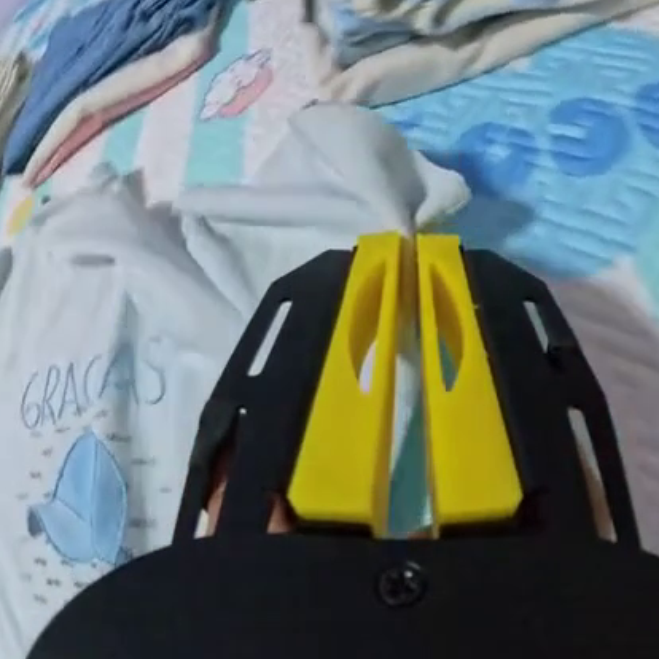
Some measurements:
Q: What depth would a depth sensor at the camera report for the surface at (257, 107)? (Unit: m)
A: 0.336 metres
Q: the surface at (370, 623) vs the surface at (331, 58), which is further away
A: the surface at (331, 58)
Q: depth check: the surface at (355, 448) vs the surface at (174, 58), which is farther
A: the surface at (174, 58)
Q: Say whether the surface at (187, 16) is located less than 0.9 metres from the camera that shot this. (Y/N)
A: Y
